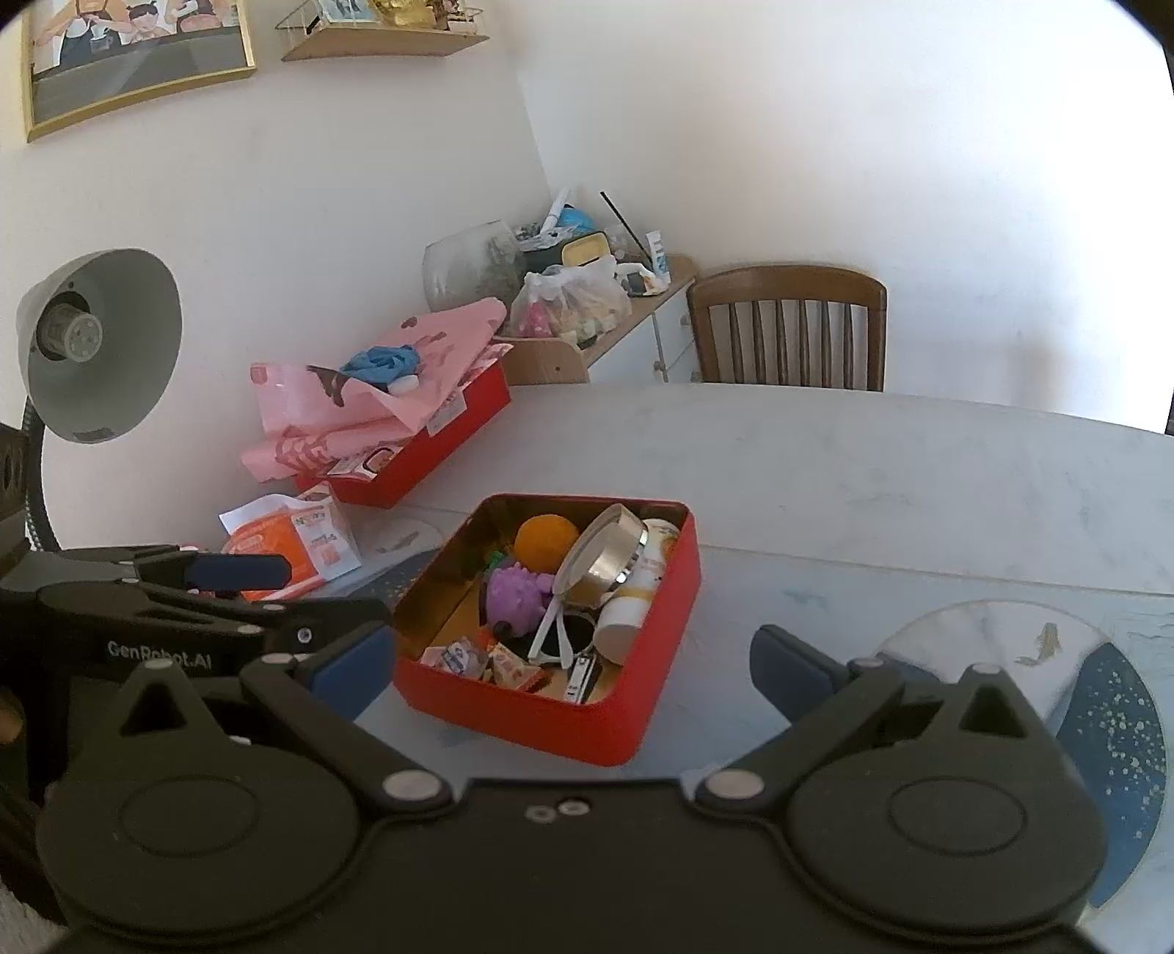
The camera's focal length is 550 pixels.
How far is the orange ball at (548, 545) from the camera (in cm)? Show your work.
Real size ≈ 4.2 cm
Opposite edges: (520, 528), (566, 556)
Size in the image = √((566 - 520)² + (556 - 528)²) = 54 px
Distance from the camera = focal length × real size / size in the image = 550 × 4.2 / 54 = 42.8 cm
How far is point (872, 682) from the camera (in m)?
0.078
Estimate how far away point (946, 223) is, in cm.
83.9
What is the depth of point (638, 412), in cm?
67.3
